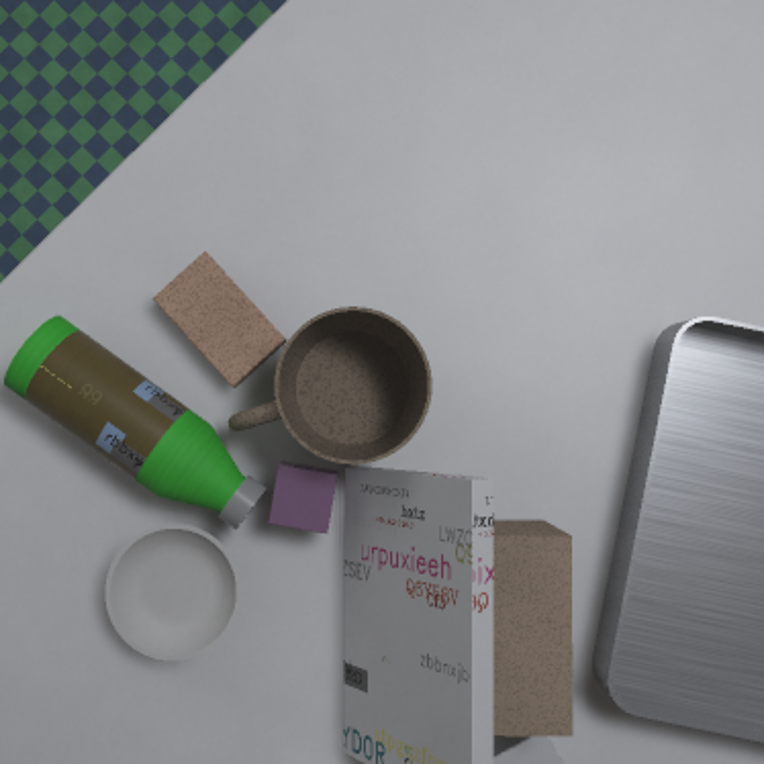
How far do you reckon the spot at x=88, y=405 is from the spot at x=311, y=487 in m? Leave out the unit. 0.134
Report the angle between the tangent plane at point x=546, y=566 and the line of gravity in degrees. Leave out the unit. 90
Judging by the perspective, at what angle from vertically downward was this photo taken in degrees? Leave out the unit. 3
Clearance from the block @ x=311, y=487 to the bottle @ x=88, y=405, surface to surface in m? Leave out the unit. 0.005
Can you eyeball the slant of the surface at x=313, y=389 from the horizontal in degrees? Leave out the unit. 0
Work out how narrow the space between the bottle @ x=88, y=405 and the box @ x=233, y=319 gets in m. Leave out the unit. 0.025
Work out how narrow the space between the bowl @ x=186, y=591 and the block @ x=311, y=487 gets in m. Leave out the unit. 0.031
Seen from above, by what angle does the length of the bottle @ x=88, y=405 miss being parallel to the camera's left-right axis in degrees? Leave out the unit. 36
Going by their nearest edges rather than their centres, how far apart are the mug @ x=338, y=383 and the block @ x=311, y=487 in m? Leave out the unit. 0.010
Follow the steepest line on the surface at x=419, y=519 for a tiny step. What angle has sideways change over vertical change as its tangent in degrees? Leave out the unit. 34
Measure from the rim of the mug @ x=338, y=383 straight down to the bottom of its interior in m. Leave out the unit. 0.068
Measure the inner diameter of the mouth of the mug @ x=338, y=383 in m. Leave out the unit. 0.081
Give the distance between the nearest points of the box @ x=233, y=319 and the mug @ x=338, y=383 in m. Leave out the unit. 0.010
